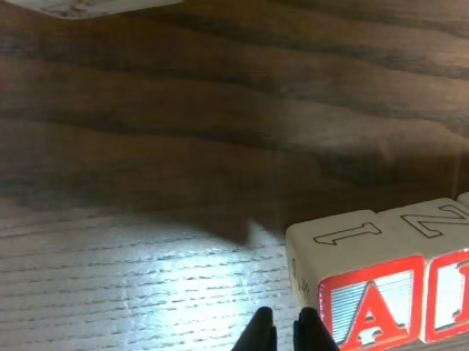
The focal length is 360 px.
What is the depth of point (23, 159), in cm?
8.7
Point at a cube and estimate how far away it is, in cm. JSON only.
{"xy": [355, 272], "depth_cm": 8.9}
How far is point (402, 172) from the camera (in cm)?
11.6
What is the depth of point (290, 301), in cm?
12.3
